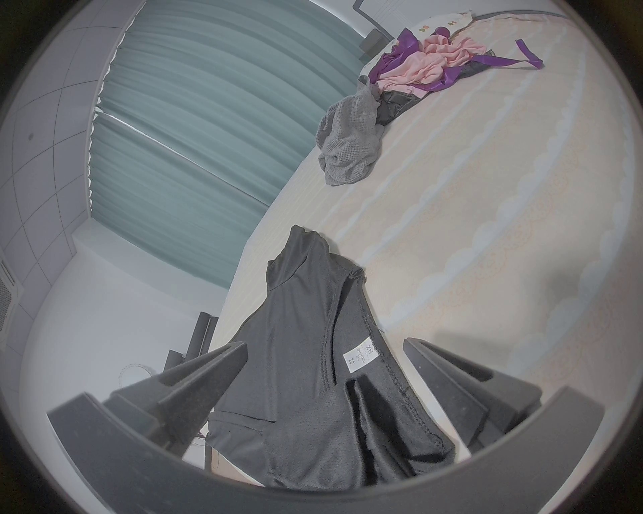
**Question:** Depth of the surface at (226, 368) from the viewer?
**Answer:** Approximately 6.8 cm.

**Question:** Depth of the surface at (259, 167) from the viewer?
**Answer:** Approximately 140.7 cm.

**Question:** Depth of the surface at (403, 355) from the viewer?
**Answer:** Approximately 11.2 cm.

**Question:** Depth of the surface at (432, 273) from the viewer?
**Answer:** Approximately 12.3 cm.

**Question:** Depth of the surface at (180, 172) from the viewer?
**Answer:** Approximately 129.4 cm.

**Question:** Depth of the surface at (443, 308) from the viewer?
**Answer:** Approximately 10.5 cm.

